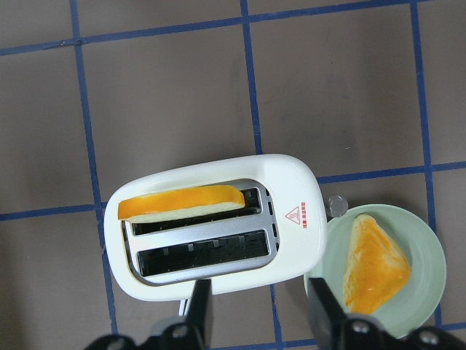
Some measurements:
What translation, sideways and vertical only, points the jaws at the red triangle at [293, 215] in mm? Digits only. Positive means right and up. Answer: 45, 4
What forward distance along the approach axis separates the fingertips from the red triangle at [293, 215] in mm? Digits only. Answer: 168
